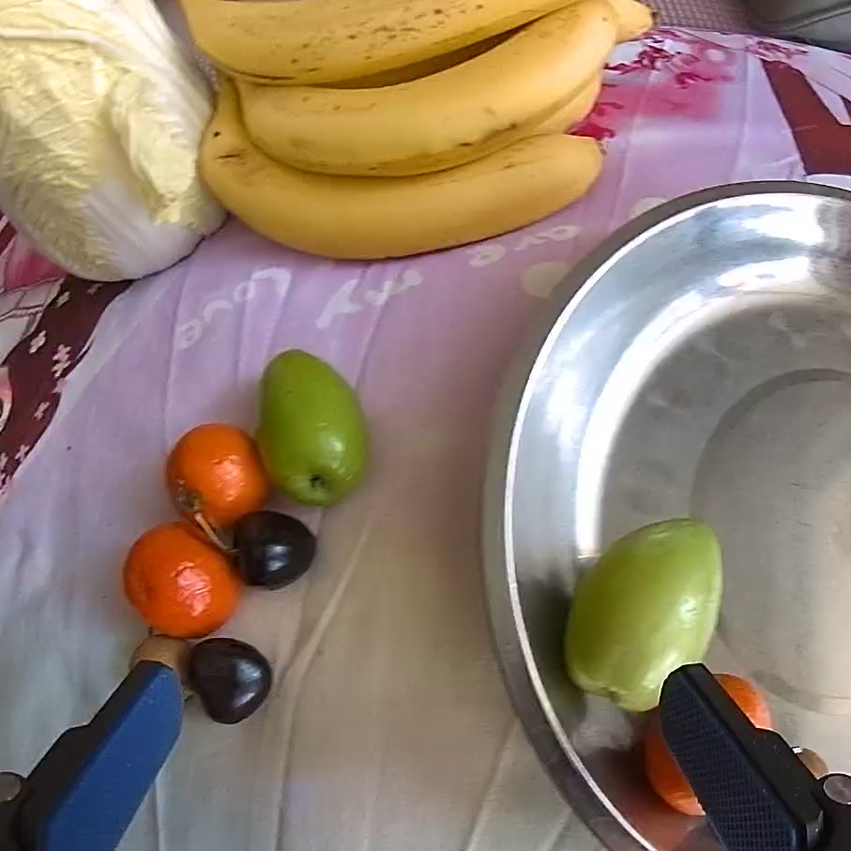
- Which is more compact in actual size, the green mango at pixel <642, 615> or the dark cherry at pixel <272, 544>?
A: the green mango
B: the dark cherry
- B
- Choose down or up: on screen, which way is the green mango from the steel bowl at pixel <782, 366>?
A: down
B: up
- A
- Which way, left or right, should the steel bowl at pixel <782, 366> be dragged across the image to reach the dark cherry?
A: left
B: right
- A
